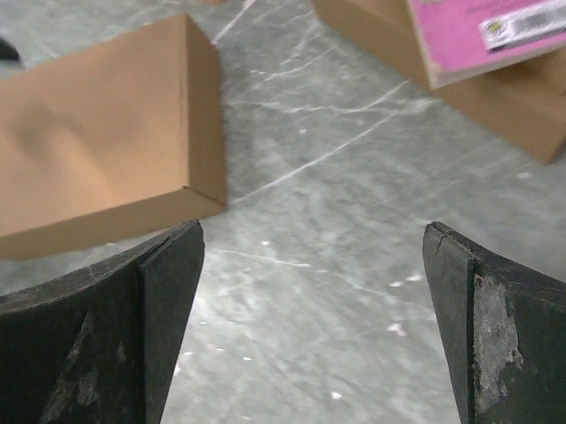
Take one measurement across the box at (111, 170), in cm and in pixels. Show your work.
Real size ~ 19.4 cm
Opposite edges: (84, 50), (127, 237)
Size in the image = sqrt((127 - 84)**2 + (237 - 50)**2) = 192 px
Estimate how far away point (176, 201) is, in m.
0.331
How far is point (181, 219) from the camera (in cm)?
36.8
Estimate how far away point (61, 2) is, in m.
0.533
